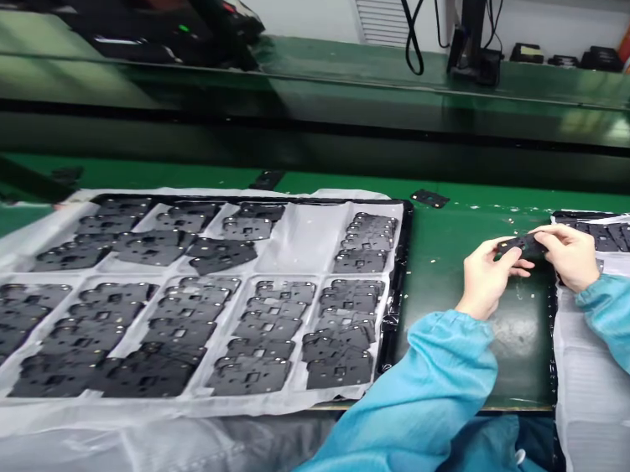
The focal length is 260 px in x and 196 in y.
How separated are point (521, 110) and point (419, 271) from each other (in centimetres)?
89.9

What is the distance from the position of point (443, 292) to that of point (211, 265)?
0.327 m

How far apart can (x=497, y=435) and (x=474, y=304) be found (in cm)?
22.2

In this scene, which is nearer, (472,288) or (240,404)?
(472,288)

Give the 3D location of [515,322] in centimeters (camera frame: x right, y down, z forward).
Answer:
(23.7, 15.9, 28.6)

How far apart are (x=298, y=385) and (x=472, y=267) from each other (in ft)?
0.876

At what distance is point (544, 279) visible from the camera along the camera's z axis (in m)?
0.301

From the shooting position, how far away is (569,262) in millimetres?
223

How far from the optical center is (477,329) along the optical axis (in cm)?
24.1

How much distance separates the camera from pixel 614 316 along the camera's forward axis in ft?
0.572

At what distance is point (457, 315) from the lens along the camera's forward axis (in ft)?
0.861

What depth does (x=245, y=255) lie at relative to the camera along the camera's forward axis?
1.681ft

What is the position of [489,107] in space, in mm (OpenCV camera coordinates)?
(525, -615, 824)

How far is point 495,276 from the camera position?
26.2 centimetres

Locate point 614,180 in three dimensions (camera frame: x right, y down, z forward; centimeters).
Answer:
(106.6, -33.9, 67.4)

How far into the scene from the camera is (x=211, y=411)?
1.220 feet

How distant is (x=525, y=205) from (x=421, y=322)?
36.1cm

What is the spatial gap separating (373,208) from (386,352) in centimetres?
30.7

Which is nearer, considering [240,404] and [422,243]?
[240,404]

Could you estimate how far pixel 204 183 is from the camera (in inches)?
28.50
